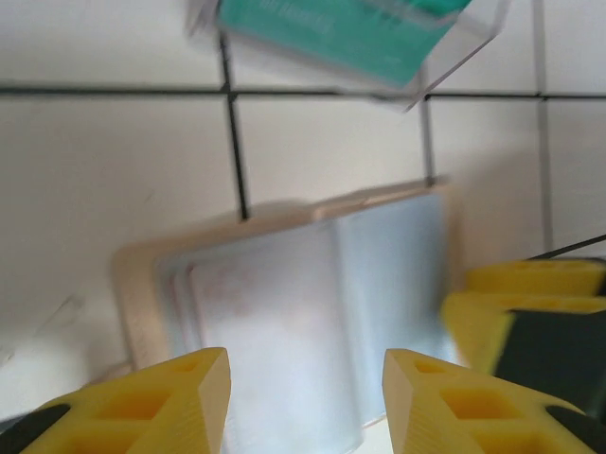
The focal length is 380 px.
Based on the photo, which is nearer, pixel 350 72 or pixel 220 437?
pixel 220 437

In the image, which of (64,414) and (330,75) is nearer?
(64,414)

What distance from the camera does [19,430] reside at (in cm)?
5.7

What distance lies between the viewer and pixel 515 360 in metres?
0.138

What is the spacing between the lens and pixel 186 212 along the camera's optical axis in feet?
0.442

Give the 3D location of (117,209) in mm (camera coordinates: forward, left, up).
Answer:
(124, 61, 7)

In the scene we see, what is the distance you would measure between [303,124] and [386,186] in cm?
5.0

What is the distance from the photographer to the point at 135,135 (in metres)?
0.126

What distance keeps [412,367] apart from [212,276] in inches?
3.13

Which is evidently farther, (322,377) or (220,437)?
(322,377)

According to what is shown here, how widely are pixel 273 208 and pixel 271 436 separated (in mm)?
90

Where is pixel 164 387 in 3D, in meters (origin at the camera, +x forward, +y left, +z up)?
(0.070, 0.026, -0.030)

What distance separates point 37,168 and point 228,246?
0.210 ft

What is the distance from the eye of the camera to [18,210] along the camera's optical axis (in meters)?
0.112

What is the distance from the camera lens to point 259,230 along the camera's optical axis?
0.145 m

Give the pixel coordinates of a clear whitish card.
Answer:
[464, 47]

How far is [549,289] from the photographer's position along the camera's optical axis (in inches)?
7.07

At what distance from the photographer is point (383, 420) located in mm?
181
